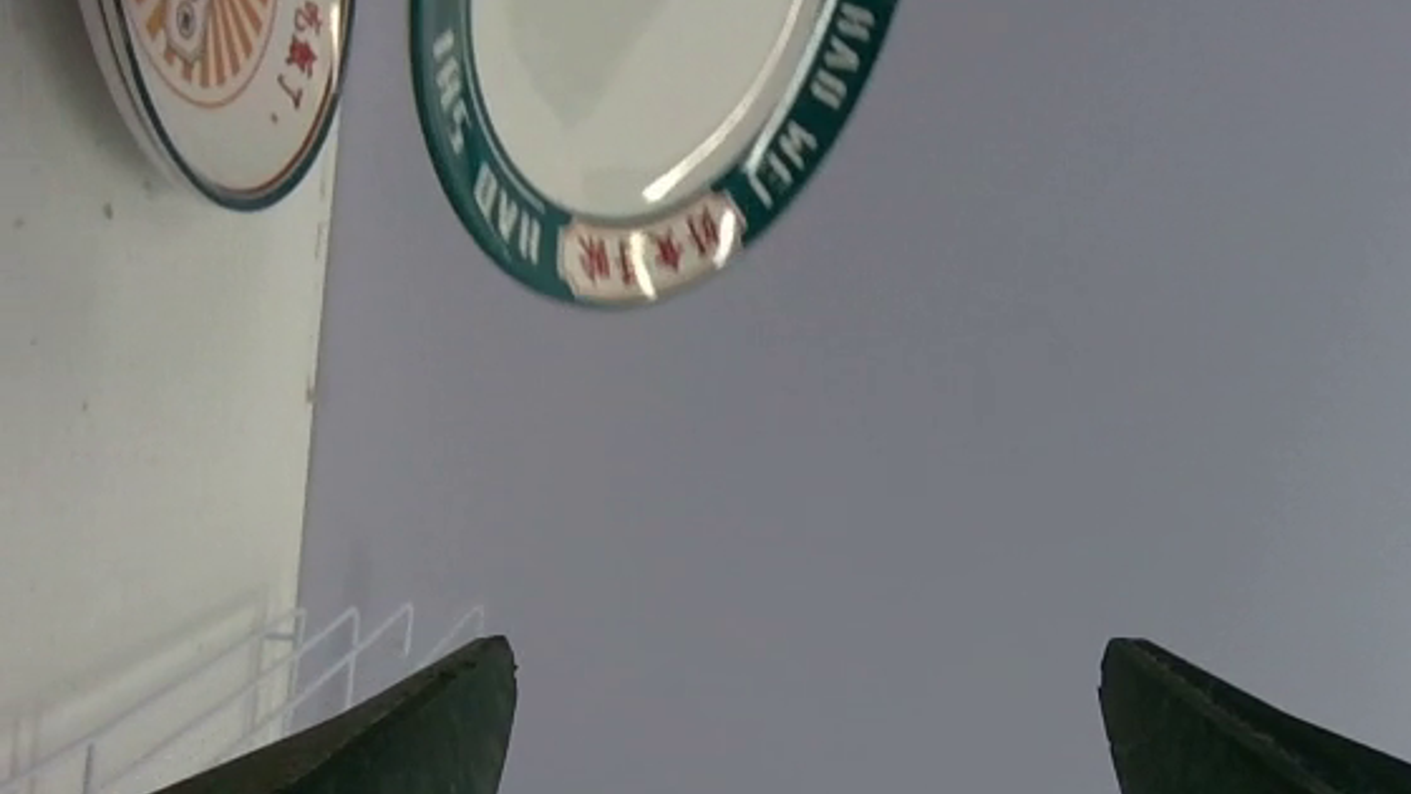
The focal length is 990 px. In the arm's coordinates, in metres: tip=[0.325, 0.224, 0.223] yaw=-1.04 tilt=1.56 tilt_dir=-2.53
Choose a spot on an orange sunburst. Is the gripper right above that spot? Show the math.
Orange sunburst: pixel (215, 21)
Where the gripper would land: left of the picture
Gap right in the picture ≈ -0.051 m, ignoring height (the point only appears right of the landing spot because of the viewpoint)
Gap up in the picture ≈ -0.316 m
Picture right, in the arm's axes = (cos(yaw), sin(yaw)) = (cos(-1.04), sin(-1.04)) = (0.506, -0.862)
Picture up, in the arm's axes = (-sin(yaw), cos(yaw)) = (0.862, 0.506)
Move = gap right × picture right + gap up × picture up = -0.051 × (0.506, -0.862) + (-0.316) × (0.862, 0.506) = (-0.298, -0.116) m
Target = tip + move = (0.325, 0.224) + (-0.298, -0.116) = (0.027, 0.108) m
Distance to move = √((-0.298)² + (-0.116)²) = 0.320 m
Lined up (within 0.02 m)? 0.320 ≥ 0.02, so no
